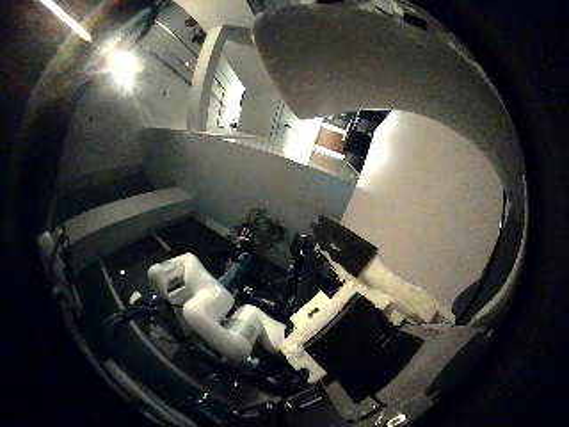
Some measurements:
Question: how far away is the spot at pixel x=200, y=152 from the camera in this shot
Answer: Around 234.8 cm.

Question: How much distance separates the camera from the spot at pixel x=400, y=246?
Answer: Around 22.8 cm.

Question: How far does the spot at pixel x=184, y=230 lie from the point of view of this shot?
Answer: Around 245.6 cm.

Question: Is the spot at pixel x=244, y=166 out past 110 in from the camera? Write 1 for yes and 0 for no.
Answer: 0

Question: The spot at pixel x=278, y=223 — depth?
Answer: Around 228.4 cm.

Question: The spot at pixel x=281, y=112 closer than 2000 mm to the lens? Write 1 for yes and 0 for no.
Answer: 0

